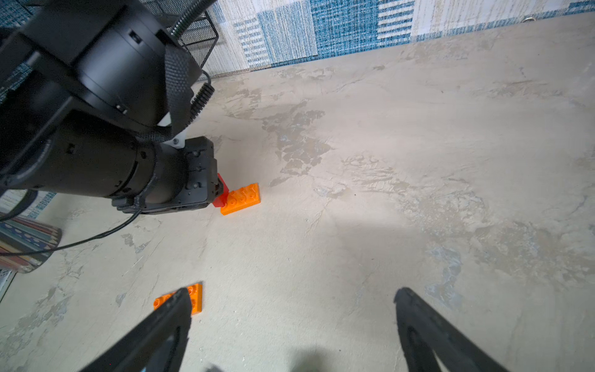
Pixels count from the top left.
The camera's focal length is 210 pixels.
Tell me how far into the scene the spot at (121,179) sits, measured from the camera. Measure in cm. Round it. 16
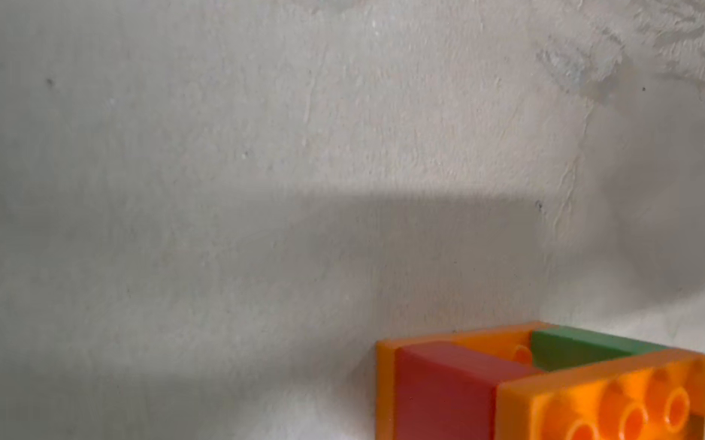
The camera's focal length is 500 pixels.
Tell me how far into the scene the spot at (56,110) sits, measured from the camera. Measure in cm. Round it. 11
